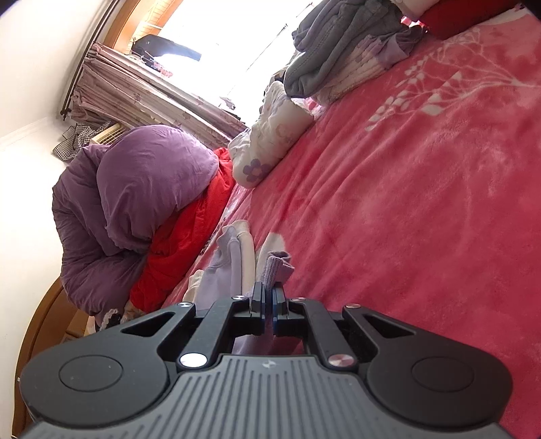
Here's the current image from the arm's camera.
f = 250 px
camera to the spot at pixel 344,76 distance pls 35.2 centimetres
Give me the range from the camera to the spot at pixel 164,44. 217.3 centimetres
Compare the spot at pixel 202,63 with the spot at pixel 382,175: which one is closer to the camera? The spot at pixel 382,175
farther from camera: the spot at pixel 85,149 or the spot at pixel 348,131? The spot at pixel 85,149
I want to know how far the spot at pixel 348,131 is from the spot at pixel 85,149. 88.5 centimetres
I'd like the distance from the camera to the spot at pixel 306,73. 39.3 centimetres
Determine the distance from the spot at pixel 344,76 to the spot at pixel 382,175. 26.3 centimetres
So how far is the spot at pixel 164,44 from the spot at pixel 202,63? 56.0 centimetres
